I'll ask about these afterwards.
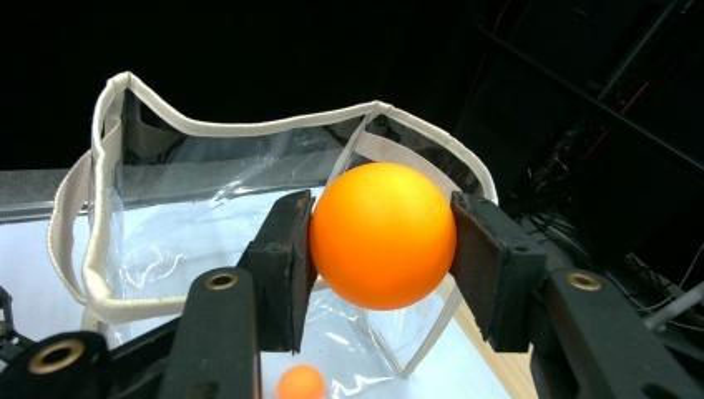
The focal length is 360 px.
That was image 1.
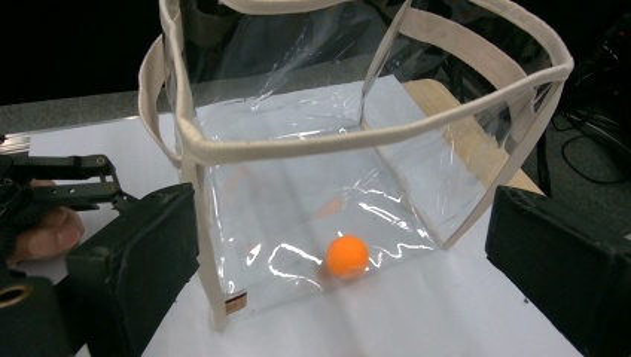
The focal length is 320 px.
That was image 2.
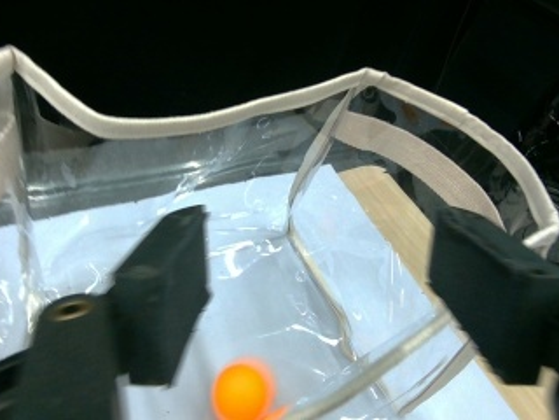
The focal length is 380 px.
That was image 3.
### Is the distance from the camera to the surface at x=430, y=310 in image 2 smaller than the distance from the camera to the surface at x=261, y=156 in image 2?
no

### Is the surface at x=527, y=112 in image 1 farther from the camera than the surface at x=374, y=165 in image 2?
yes

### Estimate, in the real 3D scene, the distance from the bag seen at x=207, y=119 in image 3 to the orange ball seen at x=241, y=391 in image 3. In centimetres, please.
19.9

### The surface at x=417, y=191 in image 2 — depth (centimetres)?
38.7

